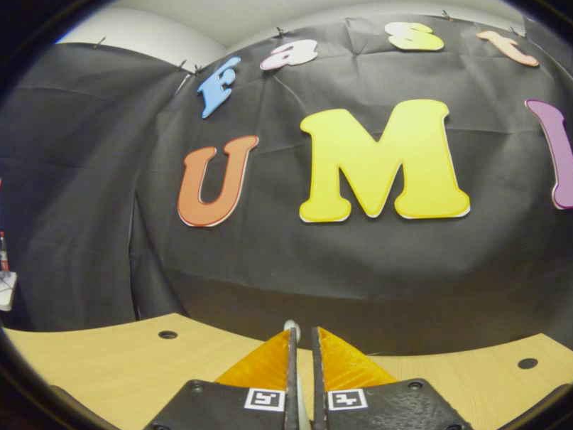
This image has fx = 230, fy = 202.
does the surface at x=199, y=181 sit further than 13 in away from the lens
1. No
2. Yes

2

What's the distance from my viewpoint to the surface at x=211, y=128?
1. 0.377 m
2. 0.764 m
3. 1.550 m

2

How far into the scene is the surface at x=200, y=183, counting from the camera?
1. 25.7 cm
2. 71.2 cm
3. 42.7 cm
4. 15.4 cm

2

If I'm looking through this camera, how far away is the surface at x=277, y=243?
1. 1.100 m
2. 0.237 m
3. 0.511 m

3

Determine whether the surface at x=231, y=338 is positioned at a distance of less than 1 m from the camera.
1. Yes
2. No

1

